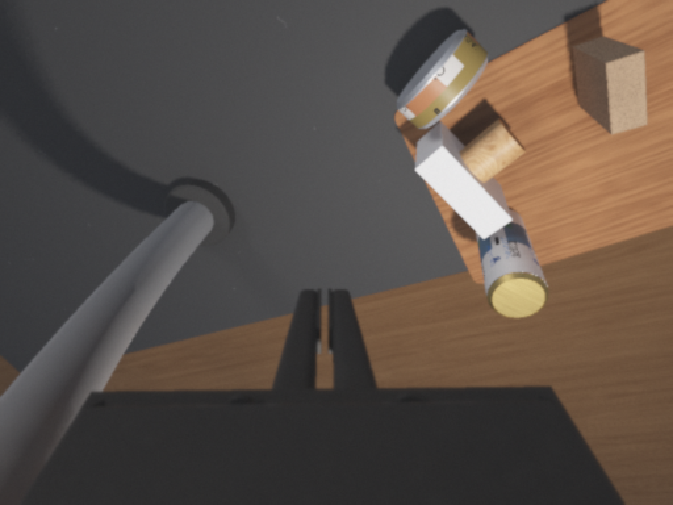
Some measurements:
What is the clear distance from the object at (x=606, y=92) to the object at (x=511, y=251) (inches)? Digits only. 4.8
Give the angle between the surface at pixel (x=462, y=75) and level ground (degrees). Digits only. 27
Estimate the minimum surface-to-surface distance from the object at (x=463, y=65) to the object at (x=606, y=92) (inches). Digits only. 3.1
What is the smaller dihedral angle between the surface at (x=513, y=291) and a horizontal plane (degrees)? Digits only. 0
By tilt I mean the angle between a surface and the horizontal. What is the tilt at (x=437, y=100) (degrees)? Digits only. 10
